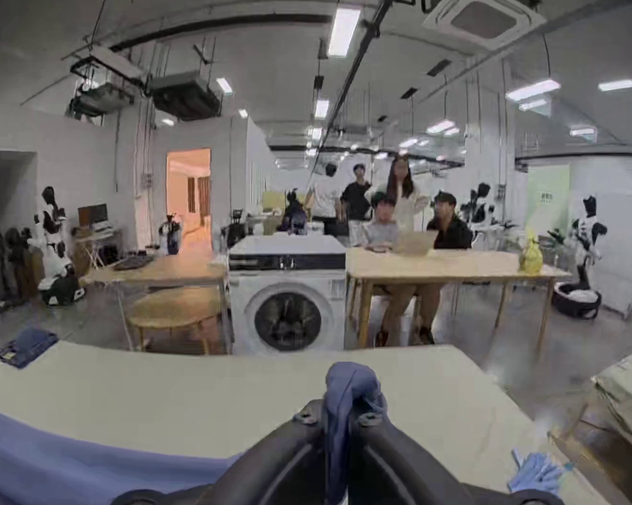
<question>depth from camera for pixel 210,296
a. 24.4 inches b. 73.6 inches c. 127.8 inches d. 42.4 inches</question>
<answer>b</answer>
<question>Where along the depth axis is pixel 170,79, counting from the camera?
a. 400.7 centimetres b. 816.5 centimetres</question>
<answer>a</answer>
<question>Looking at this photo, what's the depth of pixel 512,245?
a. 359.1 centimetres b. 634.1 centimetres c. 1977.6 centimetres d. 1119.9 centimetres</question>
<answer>a</answer>
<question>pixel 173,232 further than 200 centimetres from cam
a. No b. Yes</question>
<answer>b</answer>
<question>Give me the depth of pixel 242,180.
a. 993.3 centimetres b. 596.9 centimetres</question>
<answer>b</answer>
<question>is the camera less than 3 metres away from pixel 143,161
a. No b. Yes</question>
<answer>a</answer>
